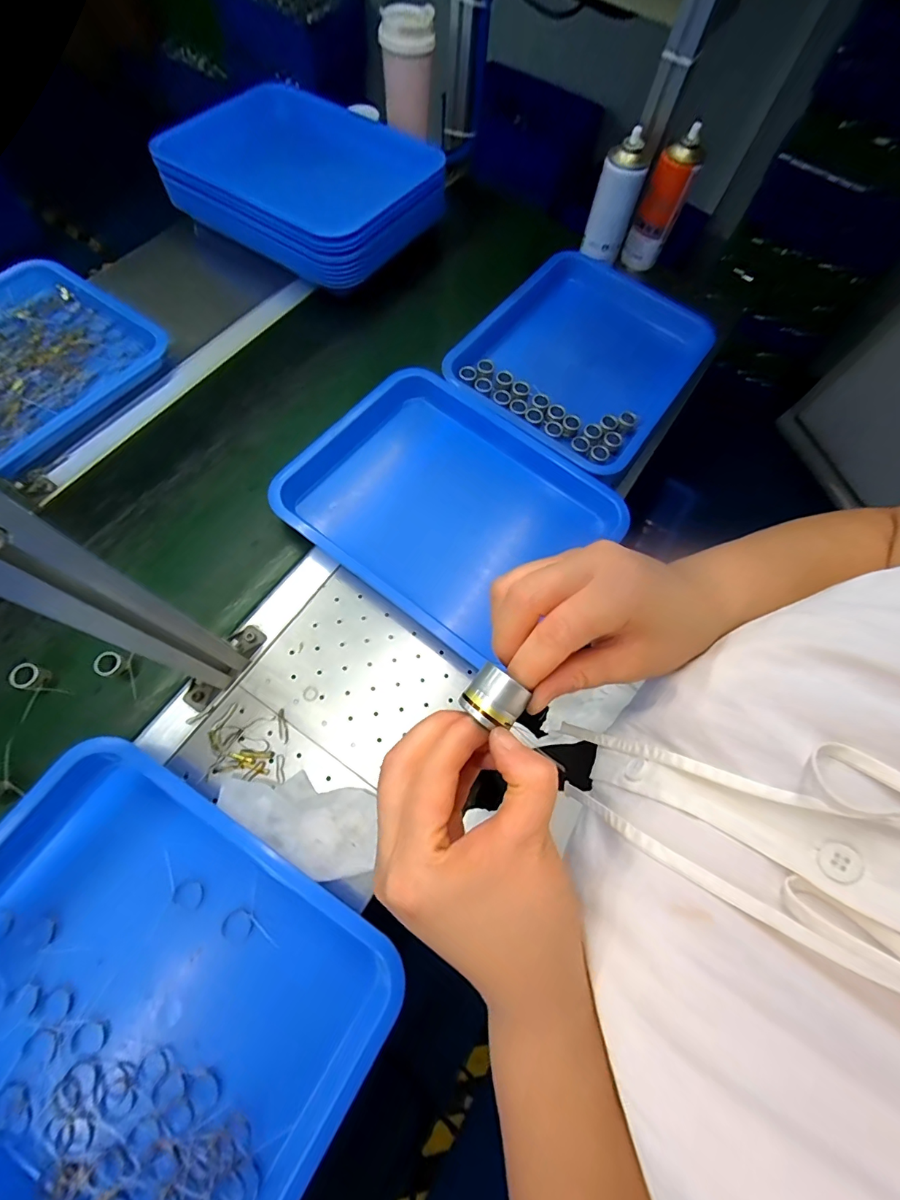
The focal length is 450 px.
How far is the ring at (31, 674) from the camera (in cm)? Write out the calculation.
Opposite edges: (7, 676), (51, 676)
Physical size ~ 4.7 cm
Size in pixels = 51 - 7 = 44 px
Depth = focal length * physical size / size in pixels = 450 * 4.7 / 44 = 48.1 cm
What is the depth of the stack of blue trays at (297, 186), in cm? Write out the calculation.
Opposite edges: (164, 132), (419, 237)
Physical size ~ 43.7 cm
Size in pixels = sqrt((419 - 164)**2 + (237 - 132)**2) = 276 px
Depth = focal length * physical size / size in pixels = 450 * 43.7 / 276 = 71.2 cm
